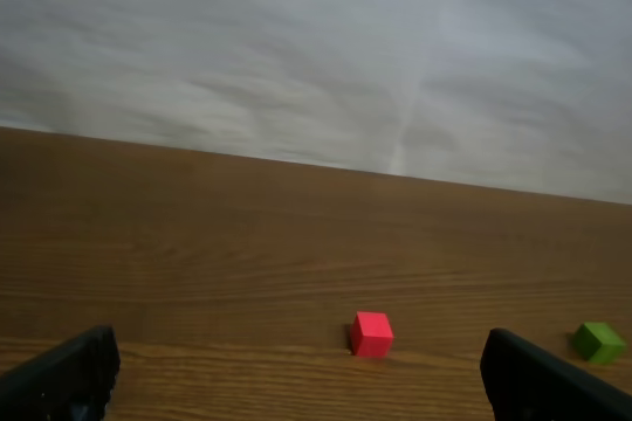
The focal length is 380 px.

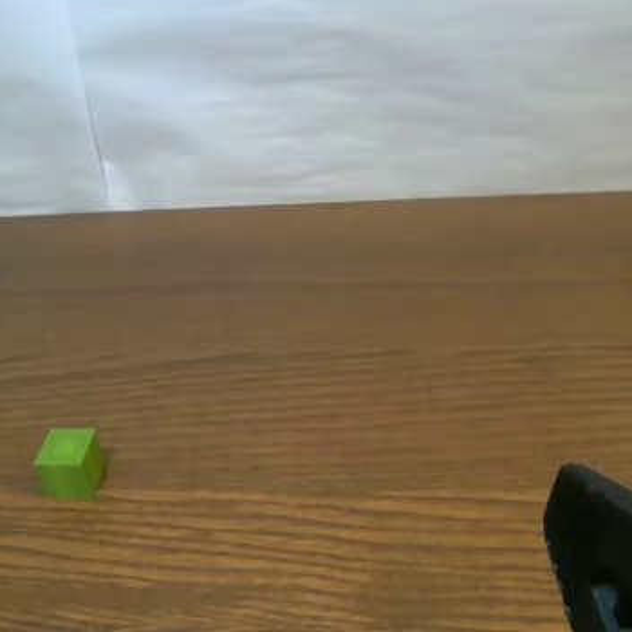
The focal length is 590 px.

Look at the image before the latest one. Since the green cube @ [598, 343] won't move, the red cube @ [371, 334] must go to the right in the image to meet it.
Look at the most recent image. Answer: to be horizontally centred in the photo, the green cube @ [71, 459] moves right.
